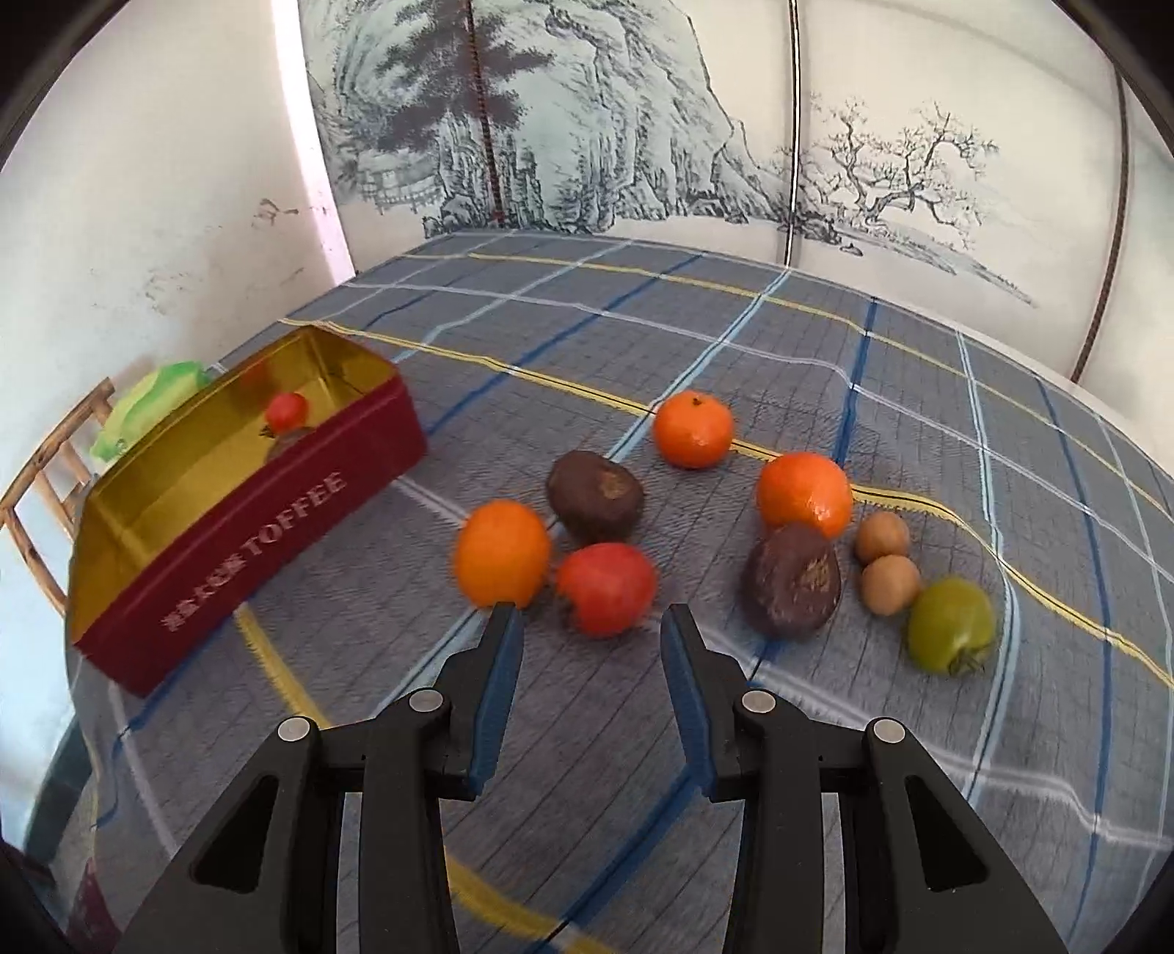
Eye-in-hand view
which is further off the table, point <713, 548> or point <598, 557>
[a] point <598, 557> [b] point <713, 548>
[a]
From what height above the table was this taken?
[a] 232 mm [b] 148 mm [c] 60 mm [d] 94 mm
[b]
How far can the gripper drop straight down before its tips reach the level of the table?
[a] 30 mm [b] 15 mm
[a]
